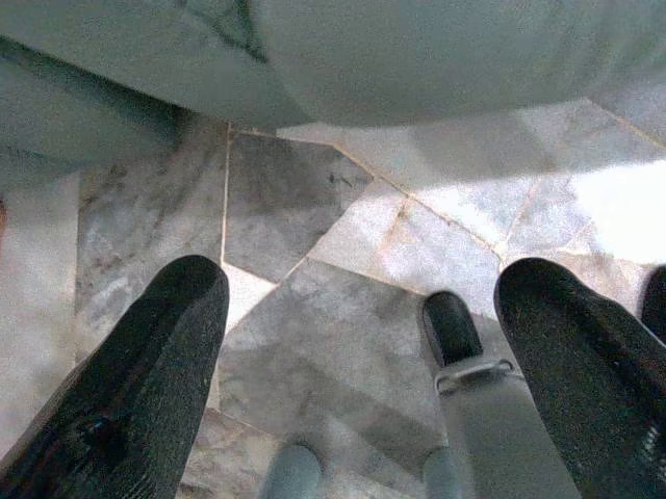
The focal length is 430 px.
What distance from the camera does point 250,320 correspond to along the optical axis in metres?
0.678

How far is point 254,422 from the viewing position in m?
0.676

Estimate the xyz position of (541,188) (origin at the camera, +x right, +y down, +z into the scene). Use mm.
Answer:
(286, -88, 589)

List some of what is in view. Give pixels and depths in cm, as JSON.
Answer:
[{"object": "marble floor", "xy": [396, 260], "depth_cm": 62.9}]

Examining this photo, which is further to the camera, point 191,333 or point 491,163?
point 491,163

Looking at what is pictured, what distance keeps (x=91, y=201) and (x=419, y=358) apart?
624 millimetres

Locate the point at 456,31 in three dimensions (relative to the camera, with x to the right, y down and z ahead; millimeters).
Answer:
(61, -113, 215)

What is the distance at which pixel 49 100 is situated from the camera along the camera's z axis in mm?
435

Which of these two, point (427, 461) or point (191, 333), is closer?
point (191, 333)

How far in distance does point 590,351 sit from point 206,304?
0.071 meters

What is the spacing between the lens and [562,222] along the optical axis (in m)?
0.582

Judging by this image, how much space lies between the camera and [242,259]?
0.679 m

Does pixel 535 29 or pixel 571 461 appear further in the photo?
pixel 535 29

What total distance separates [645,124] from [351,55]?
0.521 metres

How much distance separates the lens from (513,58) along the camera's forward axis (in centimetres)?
23.4

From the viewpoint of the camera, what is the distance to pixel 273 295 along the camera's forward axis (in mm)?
669

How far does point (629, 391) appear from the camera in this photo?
6.1 cm

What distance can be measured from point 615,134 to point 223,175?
22.62 inches
